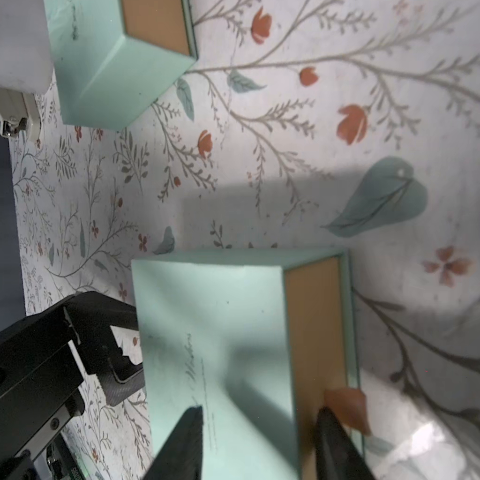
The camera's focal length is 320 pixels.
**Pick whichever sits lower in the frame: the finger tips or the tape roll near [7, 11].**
The finger tips are lower in the frame.

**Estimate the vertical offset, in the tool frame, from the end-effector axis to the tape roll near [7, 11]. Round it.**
You'd move 5 in up.

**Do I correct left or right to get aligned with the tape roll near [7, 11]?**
Left, as far as I can tell.

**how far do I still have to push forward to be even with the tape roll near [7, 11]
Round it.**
9 in along the approach axis.

